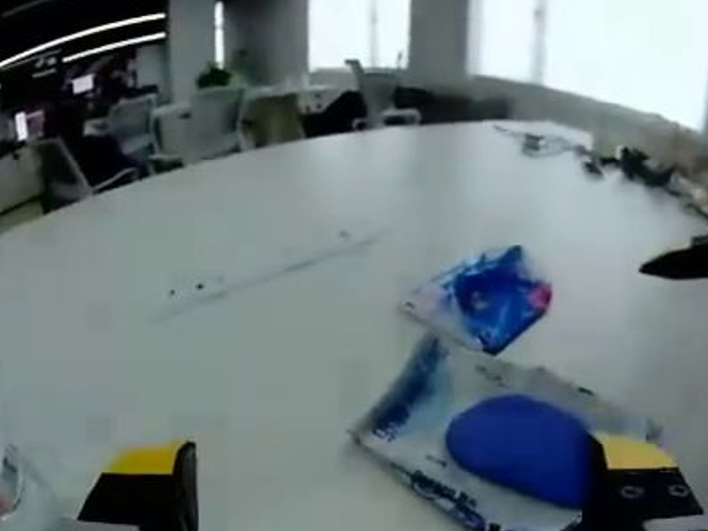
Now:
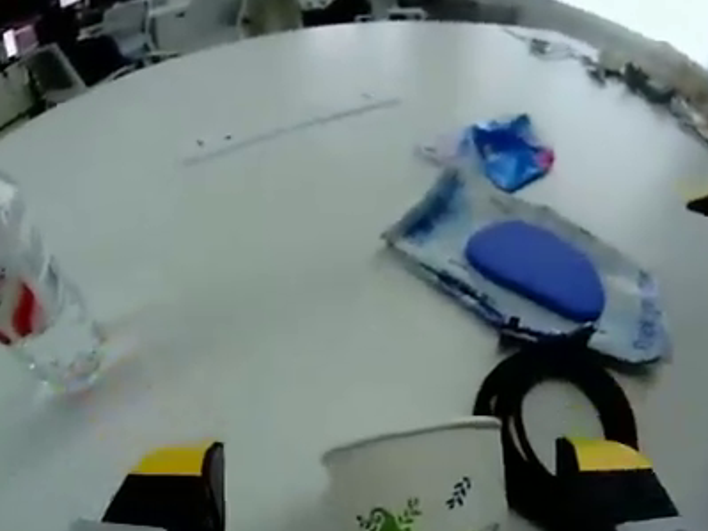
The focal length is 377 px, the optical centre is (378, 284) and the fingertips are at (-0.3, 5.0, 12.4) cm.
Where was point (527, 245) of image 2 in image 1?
[517, 424]
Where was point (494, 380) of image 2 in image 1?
out of view
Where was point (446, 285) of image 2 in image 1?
[419, 487]
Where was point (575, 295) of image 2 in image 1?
[568, 478]
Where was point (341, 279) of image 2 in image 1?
[306, 480]
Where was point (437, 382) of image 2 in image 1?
out of view
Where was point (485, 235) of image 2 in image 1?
[468, 418]
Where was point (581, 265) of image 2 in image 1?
[577, 437]
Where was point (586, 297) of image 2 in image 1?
[581, 477]
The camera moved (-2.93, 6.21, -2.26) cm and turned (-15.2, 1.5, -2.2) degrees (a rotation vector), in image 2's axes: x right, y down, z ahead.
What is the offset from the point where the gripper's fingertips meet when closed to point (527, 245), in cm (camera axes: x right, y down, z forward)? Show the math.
In image 1: (517, 424)
Lens distortion: too large to triangulate
Depth ≈ 26.4 cm
Right of the camera ≈ 11.1 cm
Down from the camera ≈ -2.9 cm
From the fingertips = (right, down, depth) - fingertips = (11.1, -2.9, 26.4) - (-0.3, 5.0, 12.4) = (11.4, -7.9, 14.0) cm
Between the fingers? no
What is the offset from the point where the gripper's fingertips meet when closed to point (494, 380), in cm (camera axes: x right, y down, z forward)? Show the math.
In image 1: out of view, so can't triangulate
Depth ≈ 19.3 cm
Right of the camera ≈ 6.3 cm
Down from the camera ≈ 5.2 cm
From the fingertips = (right, down, depth) - fingertips = (6.3, 5.2, 19.3) - (-0.3, 5.0, 12.4) = (6.6, 0.2, 6.9) cm
Between the fingers? no
